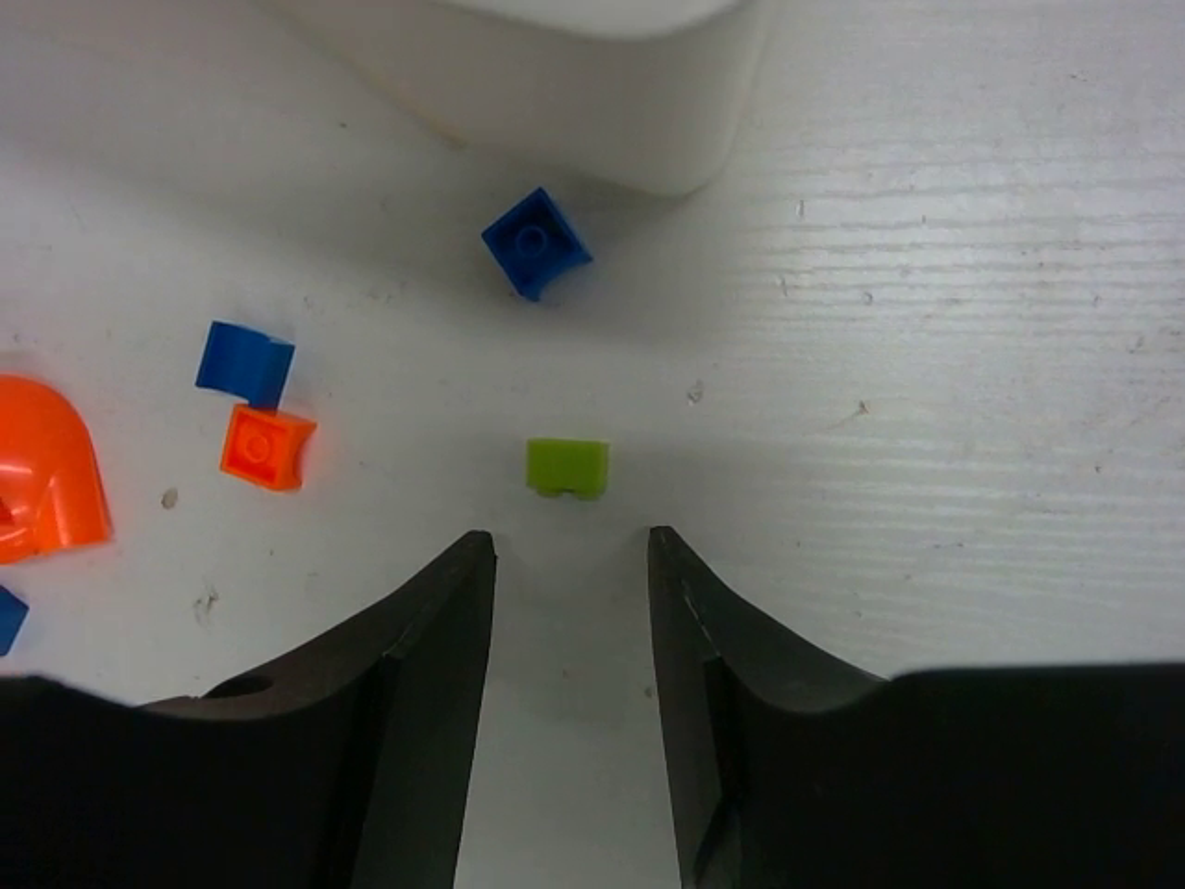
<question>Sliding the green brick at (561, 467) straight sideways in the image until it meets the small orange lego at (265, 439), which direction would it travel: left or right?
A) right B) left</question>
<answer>B</answer>
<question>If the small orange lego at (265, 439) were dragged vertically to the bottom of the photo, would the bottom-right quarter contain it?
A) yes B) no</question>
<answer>B</answer>
